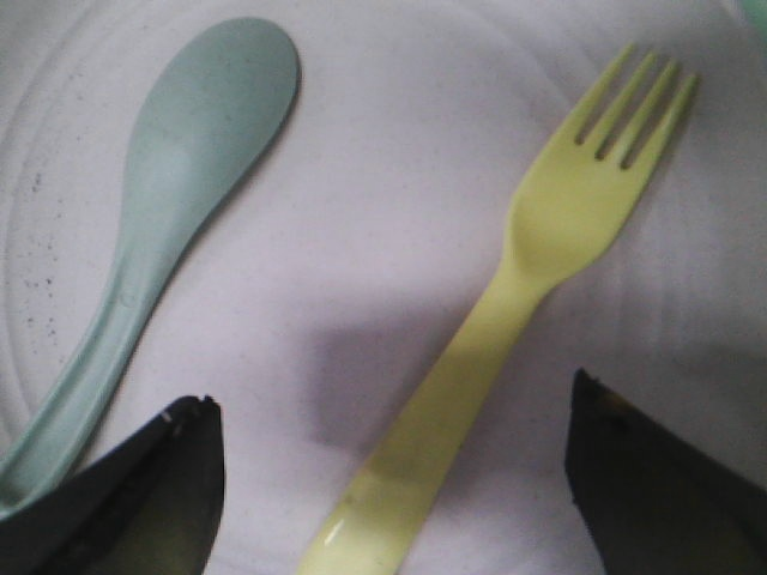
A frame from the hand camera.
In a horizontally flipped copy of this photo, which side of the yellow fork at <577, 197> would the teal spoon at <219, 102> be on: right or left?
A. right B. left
A. right
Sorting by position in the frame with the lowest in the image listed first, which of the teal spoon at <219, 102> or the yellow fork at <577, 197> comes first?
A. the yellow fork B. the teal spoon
A. the yellow fork
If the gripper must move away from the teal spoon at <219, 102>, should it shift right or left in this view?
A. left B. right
B. right
